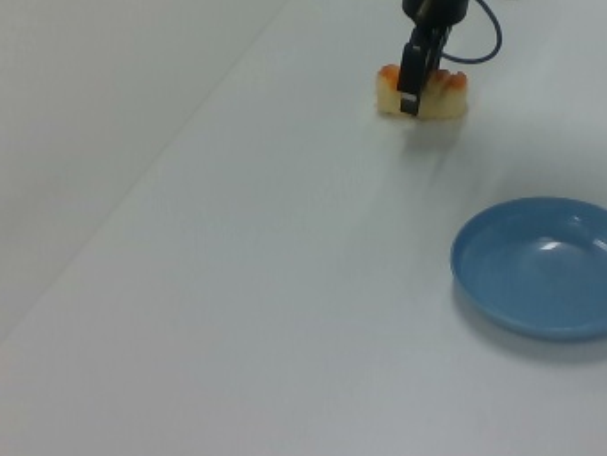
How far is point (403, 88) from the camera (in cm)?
121.8
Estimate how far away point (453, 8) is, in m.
1.19
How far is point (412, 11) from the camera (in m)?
1.20
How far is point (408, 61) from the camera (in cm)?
119.8
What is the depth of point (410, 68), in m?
1.20
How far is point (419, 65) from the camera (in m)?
1.20
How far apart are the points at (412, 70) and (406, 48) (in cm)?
2.6
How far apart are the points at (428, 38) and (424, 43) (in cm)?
0.7
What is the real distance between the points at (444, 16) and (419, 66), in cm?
6.1
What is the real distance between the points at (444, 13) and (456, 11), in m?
0.01
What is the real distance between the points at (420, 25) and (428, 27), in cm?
0.8
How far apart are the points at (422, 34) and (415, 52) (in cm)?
3.0
